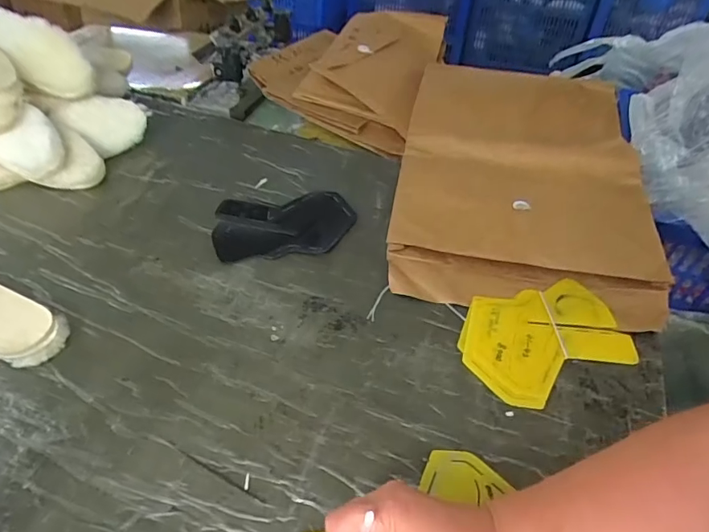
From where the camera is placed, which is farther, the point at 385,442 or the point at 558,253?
the point at 558,253

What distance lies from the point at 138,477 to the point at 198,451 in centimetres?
5.1

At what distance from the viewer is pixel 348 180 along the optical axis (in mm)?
729

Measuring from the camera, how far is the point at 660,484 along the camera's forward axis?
0.298 m

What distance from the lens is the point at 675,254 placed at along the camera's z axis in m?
0.715

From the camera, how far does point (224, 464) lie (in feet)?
1.376

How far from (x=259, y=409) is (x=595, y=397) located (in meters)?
0.334

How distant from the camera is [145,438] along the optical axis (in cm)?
43.2

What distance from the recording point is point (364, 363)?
500 mm

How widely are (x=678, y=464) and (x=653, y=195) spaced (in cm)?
48.0

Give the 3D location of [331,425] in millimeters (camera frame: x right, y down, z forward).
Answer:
(-22, 150, 449)

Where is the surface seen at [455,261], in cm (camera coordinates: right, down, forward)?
(12.8, -0.6, 60.6)

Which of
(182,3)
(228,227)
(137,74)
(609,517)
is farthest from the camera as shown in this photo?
(137,74)

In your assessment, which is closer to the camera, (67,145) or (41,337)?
(41,337)

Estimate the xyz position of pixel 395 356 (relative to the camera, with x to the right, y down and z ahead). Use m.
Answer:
(0.043, 0.096, 0.508)

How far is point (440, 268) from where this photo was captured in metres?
0.602

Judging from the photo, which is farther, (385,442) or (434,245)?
(434,245)

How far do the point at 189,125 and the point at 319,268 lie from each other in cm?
39.9

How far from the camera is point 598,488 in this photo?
1.016ft

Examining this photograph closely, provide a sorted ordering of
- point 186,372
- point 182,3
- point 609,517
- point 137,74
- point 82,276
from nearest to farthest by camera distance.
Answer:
point 609,517, point 186,372, point 82,276, point 182,3, point 137,74

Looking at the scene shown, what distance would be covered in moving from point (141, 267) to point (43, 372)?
159 millimetres

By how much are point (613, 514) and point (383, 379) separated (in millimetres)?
235

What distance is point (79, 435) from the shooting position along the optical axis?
1.414ft
